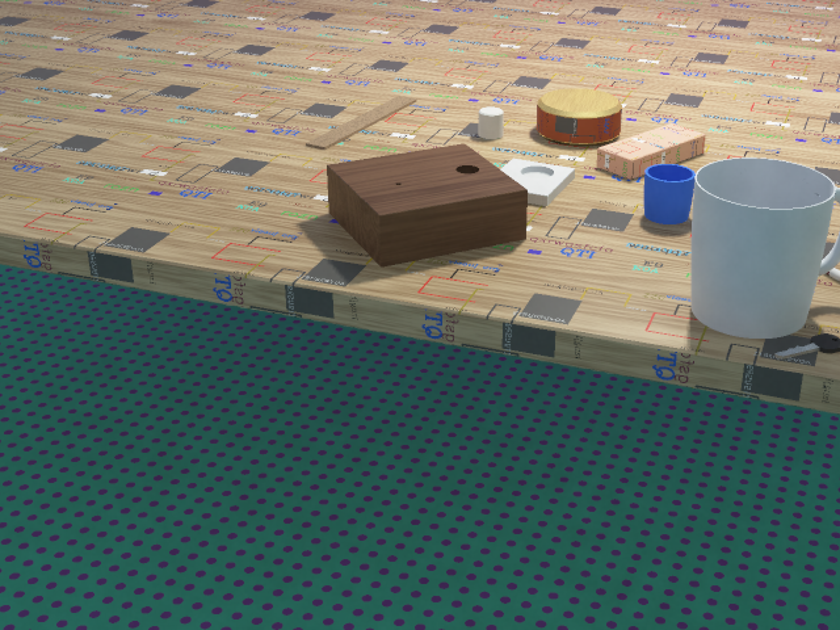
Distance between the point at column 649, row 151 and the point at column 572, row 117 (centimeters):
9.3
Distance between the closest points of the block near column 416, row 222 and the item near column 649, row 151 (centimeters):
13.7
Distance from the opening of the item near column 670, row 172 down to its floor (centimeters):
3.1
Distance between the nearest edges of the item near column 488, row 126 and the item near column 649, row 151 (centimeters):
11.7
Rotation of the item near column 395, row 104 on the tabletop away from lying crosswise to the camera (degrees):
59
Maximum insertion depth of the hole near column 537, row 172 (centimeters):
0.6
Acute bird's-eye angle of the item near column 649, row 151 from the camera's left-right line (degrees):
40
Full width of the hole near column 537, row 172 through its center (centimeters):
3.1
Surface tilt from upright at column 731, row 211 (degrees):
1
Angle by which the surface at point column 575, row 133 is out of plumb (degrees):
0
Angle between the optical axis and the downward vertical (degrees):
62
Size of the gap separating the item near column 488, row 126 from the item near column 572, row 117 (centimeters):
3.5
